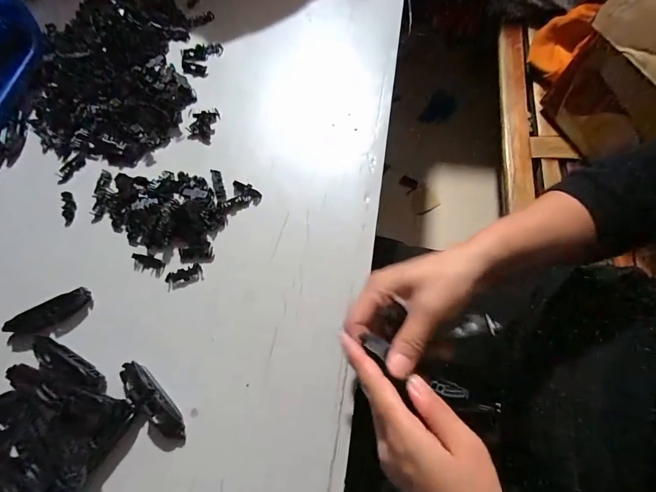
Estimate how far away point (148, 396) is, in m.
0.305
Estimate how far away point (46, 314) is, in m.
0.345
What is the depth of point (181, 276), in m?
0.360
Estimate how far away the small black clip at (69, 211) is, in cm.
40.5
